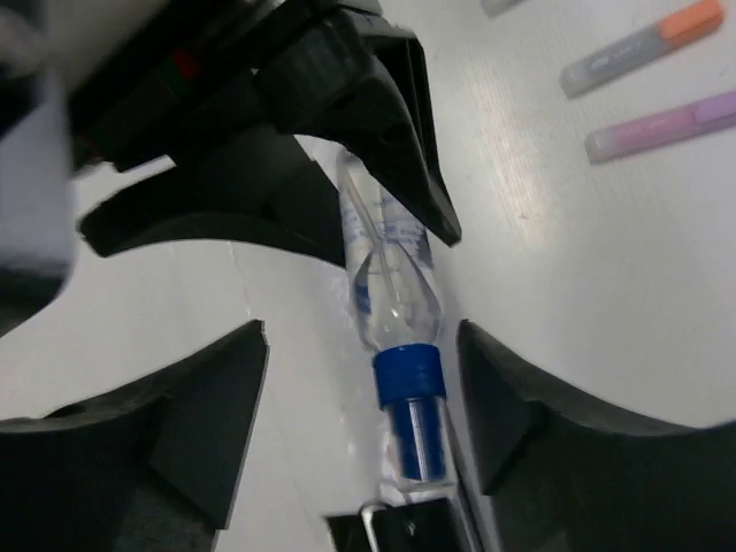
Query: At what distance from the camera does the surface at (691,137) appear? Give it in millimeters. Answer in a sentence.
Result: The range from the camera to the surface at (691,137) is 344 mm.
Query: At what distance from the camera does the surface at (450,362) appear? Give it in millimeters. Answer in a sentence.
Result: The range from the camera to the surface at (450,362) is 387 mm.
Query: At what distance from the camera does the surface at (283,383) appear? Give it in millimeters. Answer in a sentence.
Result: The range from the camera to the surface at (283,383) is 428 mm.
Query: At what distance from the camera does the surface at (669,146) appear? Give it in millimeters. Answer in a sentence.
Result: The range from the camera to the surface at (669,146) is 347 mm.
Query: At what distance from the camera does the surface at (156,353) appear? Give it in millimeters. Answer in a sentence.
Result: The range from the camera to the surface at (156,353) is 475 mm.
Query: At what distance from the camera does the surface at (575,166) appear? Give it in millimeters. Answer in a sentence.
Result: The range from the camera to the surface at (575,166) is 367 mm.
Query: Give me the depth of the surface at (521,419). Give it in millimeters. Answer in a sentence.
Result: The z-distance from the camera to the surface at (521,419) is 80 mm.
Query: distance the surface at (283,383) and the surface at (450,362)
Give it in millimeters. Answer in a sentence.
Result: distance from the surface at (283,383) to the surface at (450,362) is roughly 159 mm
